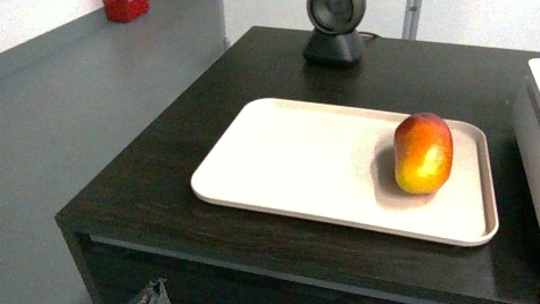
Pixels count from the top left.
the beige tray sideways distance from gripper (cm; use signs: + is right)	-1.8
gripper advance to level with the beige tray (cm)	38.6
the dark red mango distance (gripper tips) (cm)	36.1
